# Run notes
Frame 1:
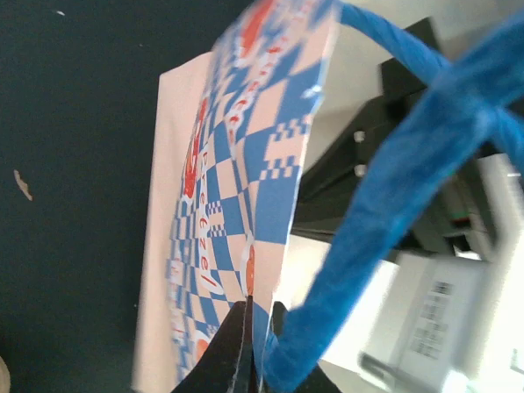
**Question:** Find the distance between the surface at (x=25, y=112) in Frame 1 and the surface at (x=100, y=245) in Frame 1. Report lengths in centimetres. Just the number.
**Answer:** 18.7

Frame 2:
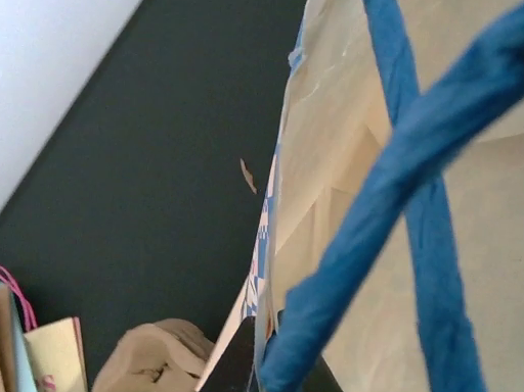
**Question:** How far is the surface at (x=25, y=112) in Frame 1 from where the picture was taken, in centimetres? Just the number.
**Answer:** 40.2

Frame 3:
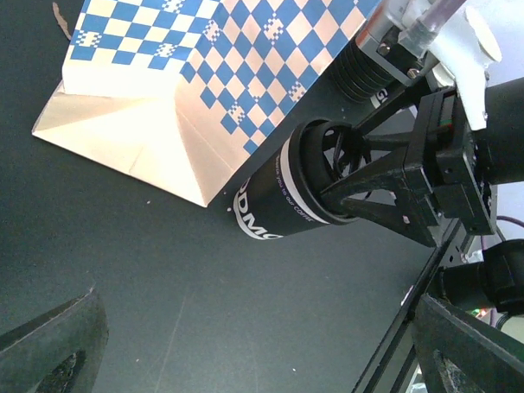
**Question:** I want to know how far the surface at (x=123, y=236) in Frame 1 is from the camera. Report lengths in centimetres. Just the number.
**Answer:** 38.3

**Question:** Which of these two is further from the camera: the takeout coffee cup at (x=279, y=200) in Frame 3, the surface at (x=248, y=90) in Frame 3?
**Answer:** takeout coffee cup at (x=279, y=200) in Frame 3

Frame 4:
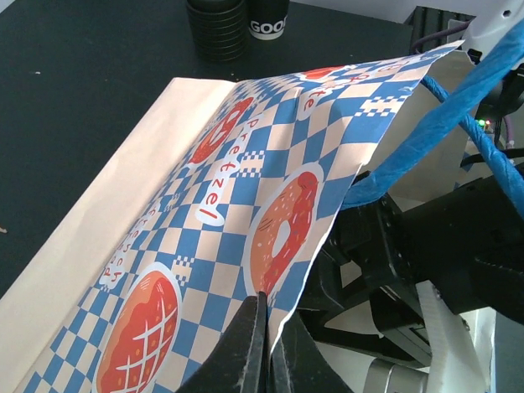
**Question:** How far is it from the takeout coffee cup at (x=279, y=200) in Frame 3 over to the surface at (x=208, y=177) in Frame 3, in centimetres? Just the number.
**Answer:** 6.3

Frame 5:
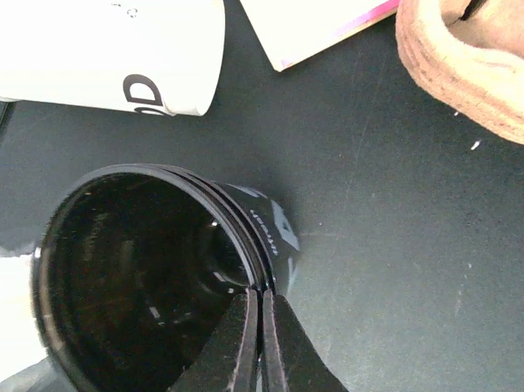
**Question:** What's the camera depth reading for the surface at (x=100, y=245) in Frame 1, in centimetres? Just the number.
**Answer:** 37.5

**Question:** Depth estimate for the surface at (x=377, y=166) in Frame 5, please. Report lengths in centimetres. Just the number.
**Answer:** 20.1

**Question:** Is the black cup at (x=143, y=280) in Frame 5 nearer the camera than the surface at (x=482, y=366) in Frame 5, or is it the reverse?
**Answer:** black cup at (x=143, y=280) in Frame 5

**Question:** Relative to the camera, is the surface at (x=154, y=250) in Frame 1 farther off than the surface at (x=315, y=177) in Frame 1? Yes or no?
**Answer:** yes

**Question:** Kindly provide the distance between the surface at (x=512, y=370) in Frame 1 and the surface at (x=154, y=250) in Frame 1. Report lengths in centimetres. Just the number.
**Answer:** 34.0

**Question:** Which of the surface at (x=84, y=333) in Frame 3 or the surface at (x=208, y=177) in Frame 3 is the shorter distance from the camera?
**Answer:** surface at (x=84, y=333) in Frame 3

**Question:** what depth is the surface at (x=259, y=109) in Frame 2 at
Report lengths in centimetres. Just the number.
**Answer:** 42.5

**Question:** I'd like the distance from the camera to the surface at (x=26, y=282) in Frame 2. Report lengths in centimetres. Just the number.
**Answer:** 50.2

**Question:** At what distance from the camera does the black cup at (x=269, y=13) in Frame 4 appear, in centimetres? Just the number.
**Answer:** 51.4

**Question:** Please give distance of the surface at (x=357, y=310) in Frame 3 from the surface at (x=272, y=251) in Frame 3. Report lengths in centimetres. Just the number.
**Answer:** 13.3

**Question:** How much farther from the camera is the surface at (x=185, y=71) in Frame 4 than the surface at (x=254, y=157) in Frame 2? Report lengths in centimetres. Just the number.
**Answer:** 10.4

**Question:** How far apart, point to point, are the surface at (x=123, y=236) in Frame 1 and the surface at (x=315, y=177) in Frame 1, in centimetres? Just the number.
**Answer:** 28.1

